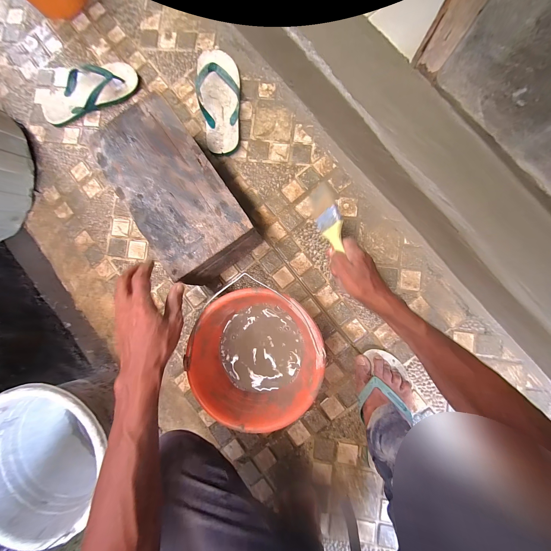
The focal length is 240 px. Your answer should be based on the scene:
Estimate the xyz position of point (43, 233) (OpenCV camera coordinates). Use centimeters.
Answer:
(-60.5, -11.0, 61.4)

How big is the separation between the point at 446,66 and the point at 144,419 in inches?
27.90

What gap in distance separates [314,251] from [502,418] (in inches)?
15.97

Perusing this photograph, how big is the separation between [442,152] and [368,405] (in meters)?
0.514

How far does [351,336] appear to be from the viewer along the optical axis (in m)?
0.548

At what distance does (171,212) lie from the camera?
0.450m

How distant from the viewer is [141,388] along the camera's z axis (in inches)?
11.79

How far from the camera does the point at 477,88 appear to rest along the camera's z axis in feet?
1.265

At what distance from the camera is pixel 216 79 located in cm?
59.3

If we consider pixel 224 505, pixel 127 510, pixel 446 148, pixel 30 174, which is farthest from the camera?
pixel 30 174

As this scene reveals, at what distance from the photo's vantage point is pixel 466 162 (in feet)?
1.402

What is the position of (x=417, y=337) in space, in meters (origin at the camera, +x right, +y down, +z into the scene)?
(0.205, 0.090, 0.340)

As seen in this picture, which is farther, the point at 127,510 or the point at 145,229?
the point at 145,229

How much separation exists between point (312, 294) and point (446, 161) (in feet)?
1.201

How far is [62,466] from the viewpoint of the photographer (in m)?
0.530

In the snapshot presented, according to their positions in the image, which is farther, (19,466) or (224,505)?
(19,466)

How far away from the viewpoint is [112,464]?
0.272 meters

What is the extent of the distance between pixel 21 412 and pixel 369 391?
712 mm

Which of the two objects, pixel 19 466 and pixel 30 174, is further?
pixel 30 174

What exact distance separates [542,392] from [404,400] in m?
0.297

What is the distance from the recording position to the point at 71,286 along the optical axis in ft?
2.005

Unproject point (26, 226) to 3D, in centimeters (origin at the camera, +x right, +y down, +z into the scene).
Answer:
(-66.3, -13.0, 62.8)

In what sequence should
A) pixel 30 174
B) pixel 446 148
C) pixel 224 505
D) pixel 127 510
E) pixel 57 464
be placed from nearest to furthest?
pixel 127 510 < pixel 224 505 < pixel 446 148 < pixel 57 464 < pixel 30 174
